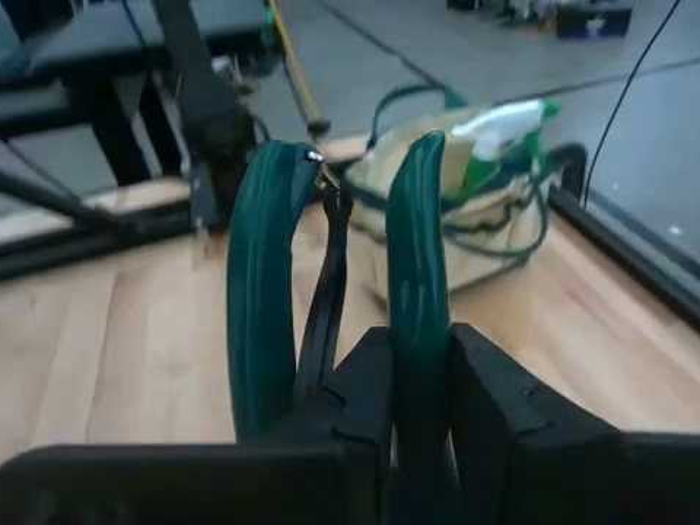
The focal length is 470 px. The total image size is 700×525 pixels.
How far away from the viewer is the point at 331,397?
70mm

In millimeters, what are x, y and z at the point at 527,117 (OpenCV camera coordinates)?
(160, -130, 417)

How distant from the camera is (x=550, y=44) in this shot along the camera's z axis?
12.297 ft

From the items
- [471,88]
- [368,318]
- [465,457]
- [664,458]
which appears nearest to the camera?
[664,458]

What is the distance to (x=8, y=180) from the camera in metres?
0.536

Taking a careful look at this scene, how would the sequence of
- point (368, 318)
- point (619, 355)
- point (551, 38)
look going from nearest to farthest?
1. point (619, 355)
2. point (368, 318)
3. point (551, 38)

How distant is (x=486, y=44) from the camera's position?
3.948m

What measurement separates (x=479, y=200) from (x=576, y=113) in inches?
109.62

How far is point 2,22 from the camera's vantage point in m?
4.291

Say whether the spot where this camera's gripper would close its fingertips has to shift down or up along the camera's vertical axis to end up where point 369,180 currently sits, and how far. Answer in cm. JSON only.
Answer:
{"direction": "up", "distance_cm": 9.2}

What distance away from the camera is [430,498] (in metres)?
0.094

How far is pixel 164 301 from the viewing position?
529mm

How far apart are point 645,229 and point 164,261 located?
6.231 feet

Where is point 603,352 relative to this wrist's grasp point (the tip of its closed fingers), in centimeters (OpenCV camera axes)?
(20.5, 5.9, 29.0)

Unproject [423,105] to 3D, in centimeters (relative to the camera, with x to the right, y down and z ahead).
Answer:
(48.7, -103.0, 308.8)

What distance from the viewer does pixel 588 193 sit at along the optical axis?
2095 mm

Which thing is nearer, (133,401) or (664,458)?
(664,458)

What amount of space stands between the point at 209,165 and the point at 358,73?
11.256 ft

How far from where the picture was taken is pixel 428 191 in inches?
3.83

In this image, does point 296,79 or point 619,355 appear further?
point 296,79

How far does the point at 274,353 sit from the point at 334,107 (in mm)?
3329

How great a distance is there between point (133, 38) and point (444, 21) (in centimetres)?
445.4

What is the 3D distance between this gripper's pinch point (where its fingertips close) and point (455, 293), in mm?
381

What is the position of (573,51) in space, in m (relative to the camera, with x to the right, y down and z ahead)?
(1.733, -1.630, 3.561)

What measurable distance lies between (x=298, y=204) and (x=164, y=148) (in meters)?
1.412

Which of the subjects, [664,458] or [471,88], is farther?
[471,88]

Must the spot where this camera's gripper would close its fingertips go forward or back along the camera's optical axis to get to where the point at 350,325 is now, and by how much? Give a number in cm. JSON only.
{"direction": "forward", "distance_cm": 35.5}
